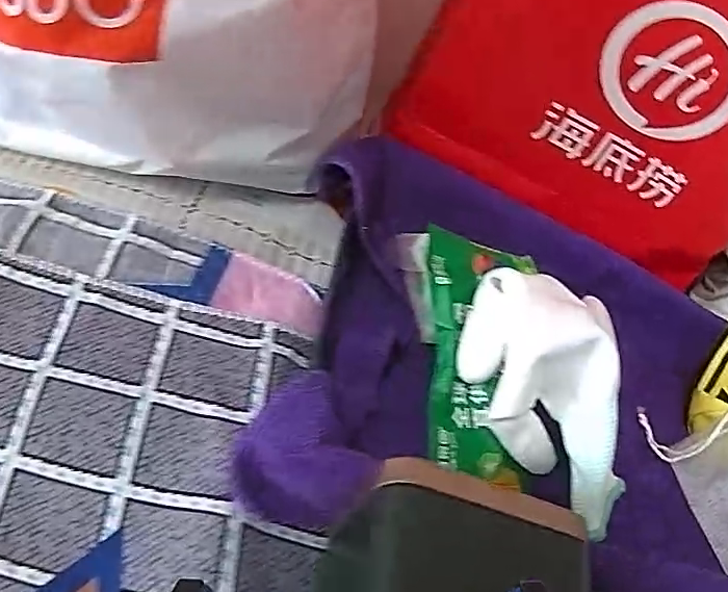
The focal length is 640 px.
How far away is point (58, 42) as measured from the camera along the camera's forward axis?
22.6 cm

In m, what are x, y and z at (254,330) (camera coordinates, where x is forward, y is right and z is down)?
(0.274, -0.047, 0.014)

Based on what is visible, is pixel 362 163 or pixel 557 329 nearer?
pixel 557 329

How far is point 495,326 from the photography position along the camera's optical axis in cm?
26.5

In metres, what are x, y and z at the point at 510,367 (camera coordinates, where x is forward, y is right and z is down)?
(0.250, 0.058, 0.028)

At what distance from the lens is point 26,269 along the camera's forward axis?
0.809 feet

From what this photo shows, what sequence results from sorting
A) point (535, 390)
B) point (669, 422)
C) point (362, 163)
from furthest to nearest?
point (669, 422) → point (362, 163) → point (535, 390)

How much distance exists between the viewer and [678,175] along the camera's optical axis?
1.125ft

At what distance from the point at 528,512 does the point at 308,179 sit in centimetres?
20.7

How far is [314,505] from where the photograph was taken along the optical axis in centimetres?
21.1

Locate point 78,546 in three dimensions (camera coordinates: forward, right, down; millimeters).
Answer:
(186, -96, 80)

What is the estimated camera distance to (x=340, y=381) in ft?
0.833

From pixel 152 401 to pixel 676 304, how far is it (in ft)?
1.075

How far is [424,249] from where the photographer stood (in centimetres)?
28.8

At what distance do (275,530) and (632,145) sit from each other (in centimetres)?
27.9

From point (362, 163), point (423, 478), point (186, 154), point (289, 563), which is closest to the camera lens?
point (423, 478)

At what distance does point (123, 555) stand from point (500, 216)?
26.7 cm

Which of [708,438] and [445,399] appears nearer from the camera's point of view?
[445,399]

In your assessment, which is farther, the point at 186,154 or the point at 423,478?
the point at 186,154

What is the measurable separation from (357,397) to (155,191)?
0.148m

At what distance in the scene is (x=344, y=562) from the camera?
187mm

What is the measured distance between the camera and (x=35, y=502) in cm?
19.0

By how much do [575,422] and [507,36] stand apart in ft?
0.641
